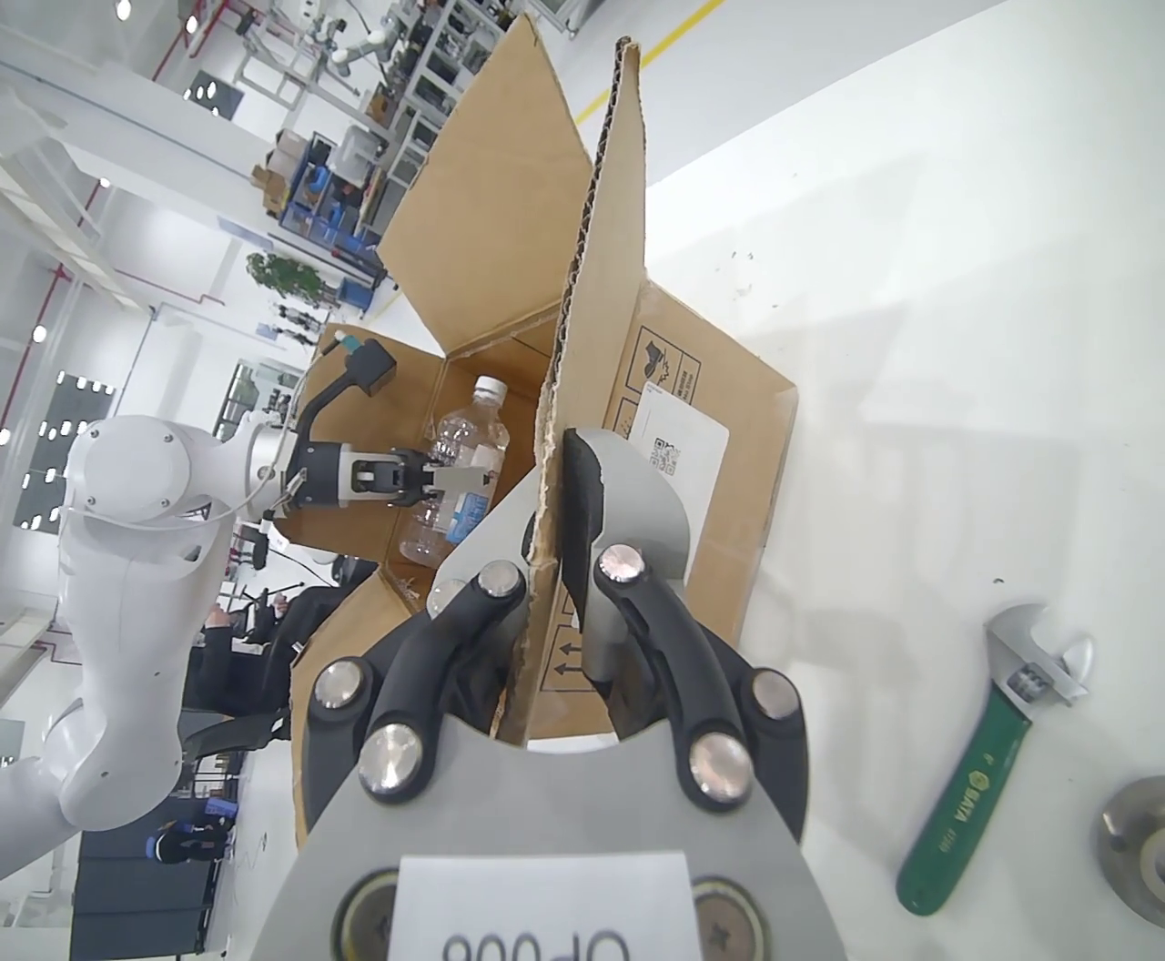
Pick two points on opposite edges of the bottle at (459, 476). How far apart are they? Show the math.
Real span ≈ 19.2 cm
Edges: (431, 566), (492, 377)
Span in pixels = √((492 - 431)² + (566 - 377)²) = 199 px
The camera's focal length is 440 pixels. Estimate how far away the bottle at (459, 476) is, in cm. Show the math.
Distance = focal length · real span / span in pixels = 440 · 19.2 / 199 = 42.5 cm
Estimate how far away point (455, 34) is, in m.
3.91
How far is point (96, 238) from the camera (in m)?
4.60
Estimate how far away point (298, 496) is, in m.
0.35
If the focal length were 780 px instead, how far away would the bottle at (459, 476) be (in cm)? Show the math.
Distance = focal length · real span / span in pixels = 780 · 19.2 / 199 = 75.3 cm
